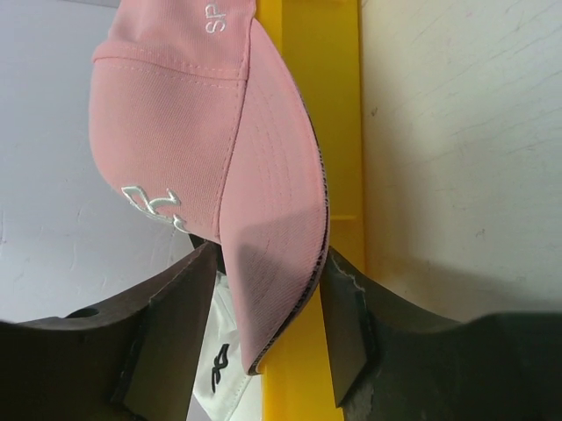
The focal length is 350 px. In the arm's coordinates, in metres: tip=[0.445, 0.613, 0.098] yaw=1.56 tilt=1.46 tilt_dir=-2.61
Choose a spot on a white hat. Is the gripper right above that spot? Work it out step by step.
White hat: at (229, 395)
Where the gripper would land: (266, 253)
Error right in the picture ~ -0.119 m
Error up in the picture ~ -0.101 m
Picture right, in the arm's axes = (cos(yaw), sin(yaw)) = (cos(1.56), sin(1.56)) = (0.011, 1.000)
Picture up, in the arm's axes = (-sin(yaw), cos(yaw)) = (-1.000, 0.011)
Move = error right * picture right + error up * picture up = -0.119 * (0.011, 1.000) + (-0.101) * (-1.000, 0.011) = (0.100, -0.120) m
Goal = tip + move = (0.445, 0.613) + (0.100, -0.120) = (0.545, 0.493) m
Distance to move = sqrt(0.100**2 + (-0.120)**2) = 0.156 m
Lined up (within 0.02 m)? 0.156 >= 0.02, so no
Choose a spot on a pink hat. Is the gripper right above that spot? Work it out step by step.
Pink hat: at (202, 135)
Where the gripper would land: (266, 253)
Error right in the picture ~ -0.018 m
Error up in the picture ~ 0.057 m
Picture right, in the arm's axes = (cos(yaw), sin(yaw)) = (cos(1.56), sin(1.56)) = (0.011, 1.000)
Picture up, in the arm's axes = (-sin(yaw), cos(yaw)) = (-1.000, 0.011)
Move = error right * picture right + error up * picture up = -0.018 * (0.011, 1.000) + 0.057 * (-1.000, 0.011) = (-0.057, -0.017) m
Goal = tip + move = (0.445, 0.613) + (-0.057, -0.017) = (0.388, 0.596) m
Distance to move = sqrt((-0.057)**2 + (-0.017)**2) = 0.059 m
Lined up (within 0.02 m)? 0.059 >= 0.02, so no
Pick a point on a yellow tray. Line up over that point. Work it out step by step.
Yellow tray: at (314, 32)
Where the gripper would land: (266, 253)
Error right in the picture ~ -0.013 m (as if seen from straight overhead; perspective puts the point's pixel right of the landing spot)
Error up in the picture ~ 0.118 m
Picture right, in the arm's axes = (cos(yaw), sin(yaw)) = (cos(1.56), sin(1.56)) = (0.011, 1.000)
Picture up, in the arm's axes = (-sin(yaw), cos(yaw)) = (-1.000, 0.011)
Move = error right * picture right + error up * picture up = -0.013 * (0.011, 1.000) + 0.118 * (-1.000, 0.011) = (-0.118, -0.012) m
Goal = tip + move = (0.445, 0.613) + (-0.118, -0.012) = (0.327, 0.601) m
Distance to move = sqrt((-0.118)**2 + (-0.012)**2) = 0.119 m
Lined up already (within 0.02 m)? 0.119 >= 0.02, so no
